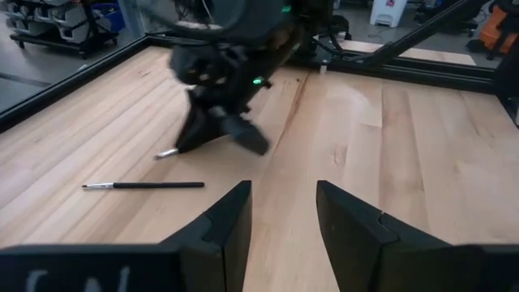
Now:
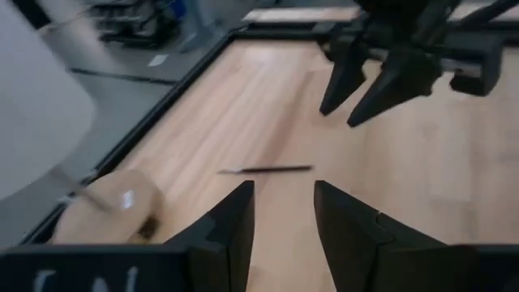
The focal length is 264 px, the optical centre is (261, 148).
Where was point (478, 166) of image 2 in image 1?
[385, 193]
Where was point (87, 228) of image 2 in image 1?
out of view
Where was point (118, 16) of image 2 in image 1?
[39, 16]
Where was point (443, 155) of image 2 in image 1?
[351, 179]
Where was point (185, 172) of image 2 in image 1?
[33, 188]
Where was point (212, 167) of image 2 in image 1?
[76, 181]
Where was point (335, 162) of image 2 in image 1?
[233, 183]
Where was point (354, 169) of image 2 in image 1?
[255, 191]
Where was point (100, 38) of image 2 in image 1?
[13, 37]
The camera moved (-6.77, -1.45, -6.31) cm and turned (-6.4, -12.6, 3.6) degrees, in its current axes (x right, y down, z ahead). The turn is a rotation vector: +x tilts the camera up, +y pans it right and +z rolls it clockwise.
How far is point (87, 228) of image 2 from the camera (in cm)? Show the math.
Match in image 1: out of view, so can't triangulate
Depth by eye ≈ 33.8 cm
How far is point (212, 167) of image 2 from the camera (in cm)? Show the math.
Match in image 1: (76, 181)
Lens distortion: small
Corrected for the turn = (76, 181) rotated by (6.4, 12.6, -3.6) degrees = (154, 158)
Disparity in x = 154 - 212 = -58 px
Pixels from centre = 154 - 261 = -107 px
Depth = (focal length * move right - pixels from centre * move ahead) / disparity = (264 * (-6.77) - (-107) * (-6.31)) / (-58) = (-1787.28 - 675.17) / (-58) = -2462.45 / (-58) = 42.5 cm
